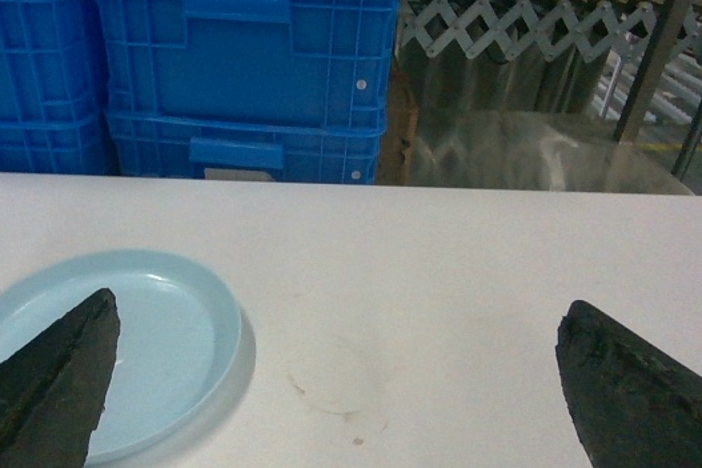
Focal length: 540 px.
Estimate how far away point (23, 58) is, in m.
0.531
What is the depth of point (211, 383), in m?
0.337
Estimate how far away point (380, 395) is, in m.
0.347
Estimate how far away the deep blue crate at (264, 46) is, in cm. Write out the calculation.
Actual size ≈ 30.0 cm
Edge pixels: (104, 37), (391, 54)
Size in the image = √((391 - 104)² + (54 - 37)²) = 288 px
Depth = focal length × actual size / size in the image = 540 × 30.0 / 288 = 56.2 cm
